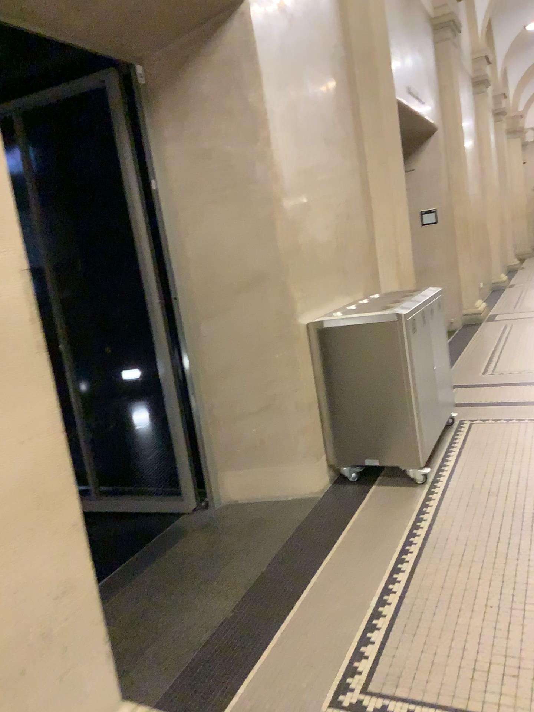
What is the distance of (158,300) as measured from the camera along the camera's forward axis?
333 cm

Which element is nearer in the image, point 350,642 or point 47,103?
point 350,642

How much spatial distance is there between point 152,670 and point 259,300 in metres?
1.88

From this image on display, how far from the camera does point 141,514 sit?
3543 millimetres

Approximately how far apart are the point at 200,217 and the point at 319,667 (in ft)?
7.44

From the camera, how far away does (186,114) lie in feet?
10.4

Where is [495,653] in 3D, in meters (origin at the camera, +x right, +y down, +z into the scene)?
(0.77, 1.02, 1.99)

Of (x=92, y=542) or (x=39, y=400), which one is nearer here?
(x=39, y=400)

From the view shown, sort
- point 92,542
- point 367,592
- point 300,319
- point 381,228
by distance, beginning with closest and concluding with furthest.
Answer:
point 367,592, point 92,542, point 300,319, point 381,228

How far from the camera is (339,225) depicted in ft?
13.7

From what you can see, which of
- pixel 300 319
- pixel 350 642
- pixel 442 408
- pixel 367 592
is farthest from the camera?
pixel 442 408

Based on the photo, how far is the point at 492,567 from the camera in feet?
8.07

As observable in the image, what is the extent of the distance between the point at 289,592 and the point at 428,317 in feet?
7.06

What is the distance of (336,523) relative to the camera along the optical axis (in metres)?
3.08

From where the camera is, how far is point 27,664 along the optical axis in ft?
4.54

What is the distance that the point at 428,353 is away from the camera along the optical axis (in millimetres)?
3980

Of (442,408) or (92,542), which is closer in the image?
(92,542)

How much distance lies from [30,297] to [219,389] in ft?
6.49

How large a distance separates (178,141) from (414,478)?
2325mm

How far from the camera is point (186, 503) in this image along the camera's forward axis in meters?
3.53

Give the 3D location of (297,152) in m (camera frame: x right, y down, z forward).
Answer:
(0.19, -1.19, 3.61)

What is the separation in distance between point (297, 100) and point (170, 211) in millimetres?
1137

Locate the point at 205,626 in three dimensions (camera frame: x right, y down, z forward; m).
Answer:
(-0.24, 1.12, 2.38)
